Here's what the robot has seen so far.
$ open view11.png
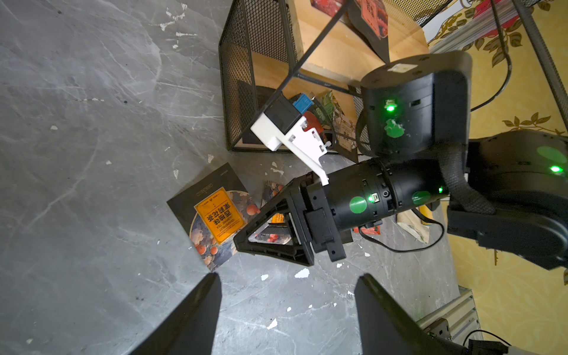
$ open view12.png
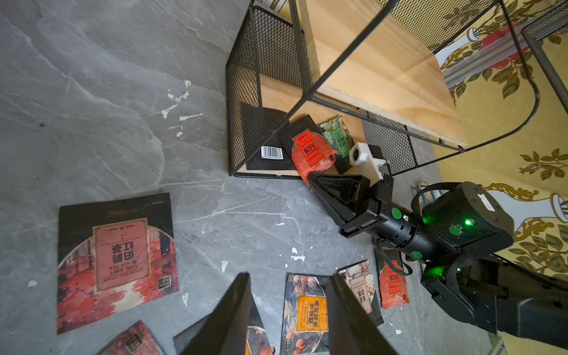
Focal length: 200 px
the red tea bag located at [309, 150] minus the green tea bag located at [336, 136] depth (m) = -0.083
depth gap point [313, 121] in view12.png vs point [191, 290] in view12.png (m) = 0.123
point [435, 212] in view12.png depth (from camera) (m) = 0.226
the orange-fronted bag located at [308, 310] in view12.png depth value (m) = 0.255
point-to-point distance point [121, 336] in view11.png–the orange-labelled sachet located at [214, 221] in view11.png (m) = 0.122
